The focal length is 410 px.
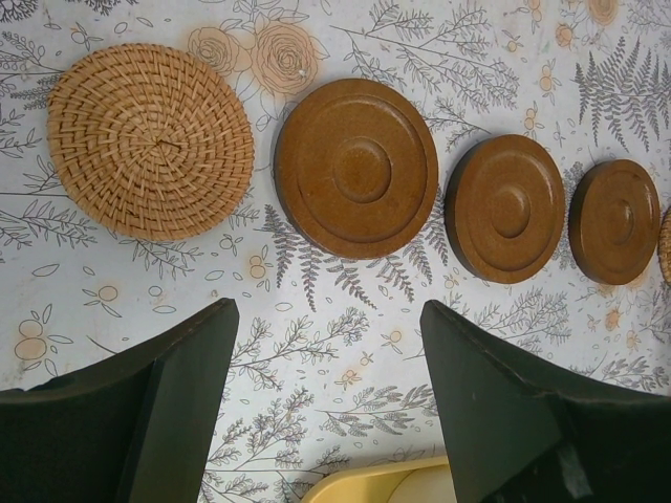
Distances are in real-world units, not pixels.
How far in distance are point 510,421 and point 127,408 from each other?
0.230 feet

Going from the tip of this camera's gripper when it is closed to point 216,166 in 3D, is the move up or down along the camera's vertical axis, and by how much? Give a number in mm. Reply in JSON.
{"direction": "up", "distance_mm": 68}

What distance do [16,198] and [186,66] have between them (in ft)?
0.340

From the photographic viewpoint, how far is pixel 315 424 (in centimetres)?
25.9

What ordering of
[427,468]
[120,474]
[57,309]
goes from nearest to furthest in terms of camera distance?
[120,474], [57,309], [427,468]

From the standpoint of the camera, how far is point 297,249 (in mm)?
246

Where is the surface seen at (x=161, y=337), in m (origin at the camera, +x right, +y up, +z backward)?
(-0.045, -0.021, -0.103)

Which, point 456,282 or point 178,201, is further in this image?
point 456,282

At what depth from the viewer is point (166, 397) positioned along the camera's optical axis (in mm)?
88

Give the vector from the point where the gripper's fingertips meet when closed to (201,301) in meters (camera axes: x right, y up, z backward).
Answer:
(-0.072, -0.006, -0.077)

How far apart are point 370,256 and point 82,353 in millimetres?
166

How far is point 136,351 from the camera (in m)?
0.094

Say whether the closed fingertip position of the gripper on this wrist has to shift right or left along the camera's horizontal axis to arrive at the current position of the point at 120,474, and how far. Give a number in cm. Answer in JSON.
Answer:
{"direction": "left", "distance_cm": 3.4}

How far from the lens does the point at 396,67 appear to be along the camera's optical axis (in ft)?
0.867

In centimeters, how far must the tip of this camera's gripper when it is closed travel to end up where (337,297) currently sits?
11.0

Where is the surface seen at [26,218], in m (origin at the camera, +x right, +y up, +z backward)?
(-0.148, 0.019, -0.191)

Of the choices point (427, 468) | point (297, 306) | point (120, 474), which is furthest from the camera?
point (427, 468)

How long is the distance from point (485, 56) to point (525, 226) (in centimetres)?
12.9

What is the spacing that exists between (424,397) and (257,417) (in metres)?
0.121

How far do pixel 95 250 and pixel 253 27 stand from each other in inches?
5.83

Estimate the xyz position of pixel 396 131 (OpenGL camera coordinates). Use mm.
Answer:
(37, 80, -257)

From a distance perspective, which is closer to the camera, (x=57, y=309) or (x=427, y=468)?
(x=57, y=309)

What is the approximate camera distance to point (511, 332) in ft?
1.056

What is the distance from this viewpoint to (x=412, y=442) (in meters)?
0.291

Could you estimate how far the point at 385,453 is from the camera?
282 millimetres

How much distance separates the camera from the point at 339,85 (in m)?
0.237

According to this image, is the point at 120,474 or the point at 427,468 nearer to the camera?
the point at 120,474
